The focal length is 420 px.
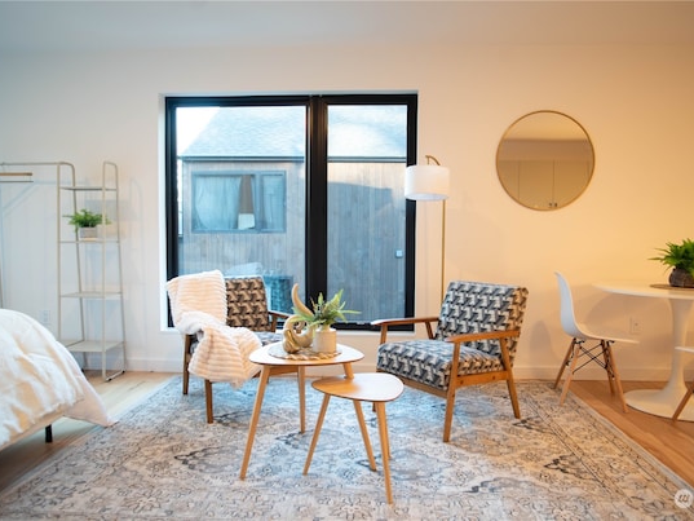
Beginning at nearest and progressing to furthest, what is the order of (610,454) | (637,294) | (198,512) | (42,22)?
1. (198,512)
2. (610,454)
3. (637,294)
4. (42,22)

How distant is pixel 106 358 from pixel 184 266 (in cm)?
97

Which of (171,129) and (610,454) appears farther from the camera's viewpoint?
(171,129)

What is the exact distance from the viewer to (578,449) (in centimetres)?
216

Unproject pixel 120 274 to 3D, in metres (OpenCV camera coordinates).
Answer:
(-1.83, 0.11, 3.46)

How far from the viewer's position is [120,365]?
3528 mm

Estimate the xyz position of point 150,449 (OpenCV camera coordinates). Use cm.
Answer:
(-99, 96, 217)

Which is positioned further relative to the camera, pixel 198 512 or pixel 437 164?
pixel 437 164

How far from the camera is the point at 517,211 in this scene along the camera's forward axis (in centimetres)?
329

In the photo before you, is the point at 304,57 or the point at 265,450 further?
the point at 304,57

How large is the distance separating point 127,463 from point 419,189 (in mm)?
2217

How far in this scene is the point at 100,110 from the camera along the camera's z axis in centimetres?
345

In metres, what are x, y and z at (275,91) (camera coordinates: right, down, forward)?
(-0.56, -1.35, 3.39)

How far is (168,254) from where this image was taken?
3.61 m

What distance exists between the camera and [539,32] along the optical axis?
10.0 feet

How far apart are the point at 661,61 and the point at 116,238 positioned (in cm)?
446

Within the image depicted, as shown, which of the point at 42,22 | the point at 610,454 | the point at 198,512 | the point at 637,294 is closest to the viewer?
the point at 198,512

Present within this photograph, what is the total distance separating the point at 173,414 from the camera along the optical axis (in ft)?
8.50

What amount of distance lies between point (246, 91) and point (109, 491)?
2821mm

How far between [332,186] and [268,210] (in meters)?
0.58

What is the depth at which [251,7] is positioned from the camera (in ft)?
9.39

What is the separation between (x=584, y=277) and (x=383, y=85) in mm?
2172

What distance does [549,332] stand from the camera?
3312 mm
